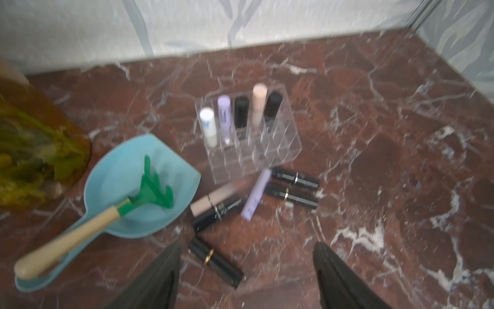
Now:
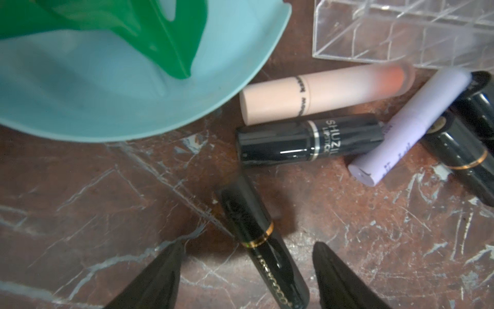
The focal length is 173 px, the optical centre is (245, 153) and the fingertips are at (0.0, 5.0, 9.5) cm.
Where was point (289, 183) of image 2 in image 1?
[219, 232]
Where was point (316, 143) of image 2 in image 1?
[217, 213]
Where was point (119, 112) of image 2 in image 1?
[150, 226]
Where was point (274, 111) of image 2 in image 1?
[201, 208]
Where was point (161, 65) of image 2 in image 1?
[163, 206]
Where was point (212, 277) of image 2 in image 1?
[195, 292]
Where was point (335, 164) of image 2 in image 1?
[237, 218]
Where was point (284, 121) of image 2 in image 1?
[207, 210]
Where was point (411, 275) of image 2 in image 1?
[301, 261]
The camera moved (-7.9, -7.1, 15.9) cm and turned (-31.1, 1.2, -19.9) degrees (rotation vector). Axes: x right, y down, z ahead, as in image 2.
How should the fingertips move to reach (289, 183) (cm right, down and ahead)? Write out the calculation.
Match in image 1: (219, 232)
Lens distortion: small
Without the rotation = (219, 232) rotated by (31.1, -1.2, 19.9) degrees = (209, 122)
Shift in x = 209 - 289 = -80 px
Pixels from centre = 209 - 245 = -36 px
Depth = (focal length × move right - pixels from centre × move ahead) / shift = (173 × (-7.9) - (-36) × 15.9) / (-80) = (-1366.7 - (-572.4)) / (-80) = -794.3 / (-80) = 9.9 cm
Right of the camera = (x - centre x) × depth / focal length = (289 - 245) × 9.9 / 173 = 2.5 cm
Down from the camera = (y - centre y) × depth / focal length = (183 - 153) × 9.9 / 173 = 1.7 cm
From the fingertips = (right, down, depth) - fingertips = (2.5, 1.7, 9.9) - (0.0, 5.0, 9.5) = (2.5, -3.3, 0.4) cm
If I closed now, would that point be between the fingertips? no
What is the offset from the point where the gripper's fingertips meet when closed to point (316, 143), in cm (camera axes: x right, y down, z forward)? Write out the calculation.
Match in image 1: (217, 213)
Lens distortion: small
Without the rotation = (217, 213) rotated by (31.1, -1.2, 19.9) degrees = (212, 105)
Shift in x = 212 - 316 = -104 px
Pixels from centre = 212 - 245 = -33 px
Depth = (focal length × move right - pixels from centre × move ahead) / shift = (173 × (-7.9) - (-33) × 15.9) / (-104) = (-1366.7 - (-524.7)) / (-104) = -842 / (-104) = 8.1 cm
Right of the camera = (x - centre x) × depth / focal length = (316 - 245) × 8.1 / 173 = 3.3 cm
Down from the camera = (y - centre y) × depth / focal length = (143 - 153) × 8.1 / 173 = -0.5 cm
From the fingertips = (right, down, depth) - fingertips = (3.3, -0.5, 8.1) - (0.0, 5.0, 9.5) = (3.3, -5.5, -1.4) cm
If I closed now, would that point be between the fingertips? no
